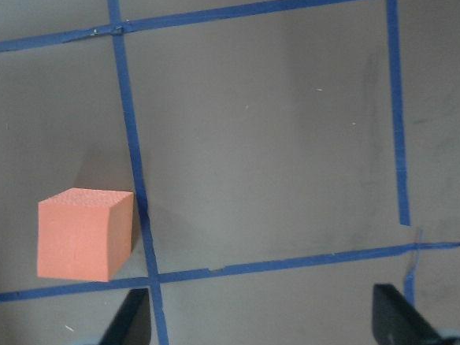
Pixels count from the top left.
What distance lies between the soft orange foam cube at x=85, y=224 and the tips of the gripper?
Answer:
Close to 17.7 cm.
